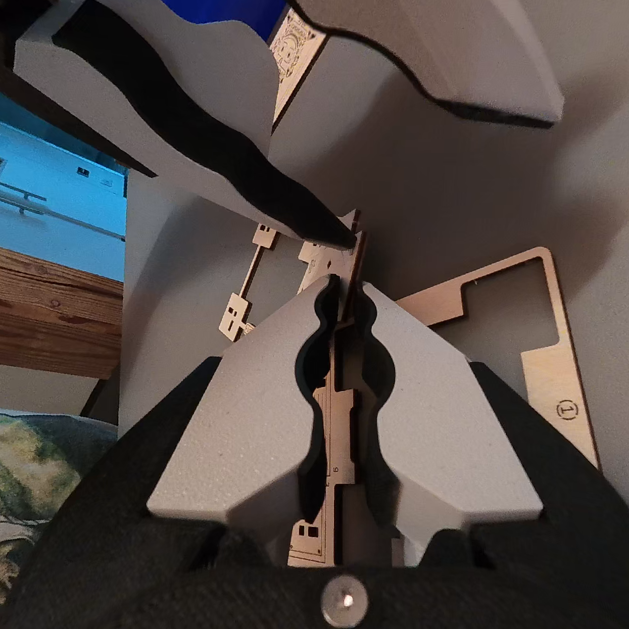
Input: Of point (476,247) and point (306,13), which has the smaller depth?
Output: point (306,13)
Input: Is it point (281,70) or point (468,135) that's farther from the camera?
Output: point (281,70)
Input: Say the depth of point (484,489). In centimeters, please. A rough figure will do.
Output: 6 centimetres
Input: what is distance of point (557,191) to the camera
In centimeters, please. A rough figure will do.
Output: 11 centimetres
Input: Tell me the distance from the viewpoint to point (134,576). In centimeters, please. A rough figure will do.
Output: 6 centimetres
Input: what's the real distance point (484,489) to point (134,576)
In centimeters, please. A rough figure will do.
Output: 5 centimetres
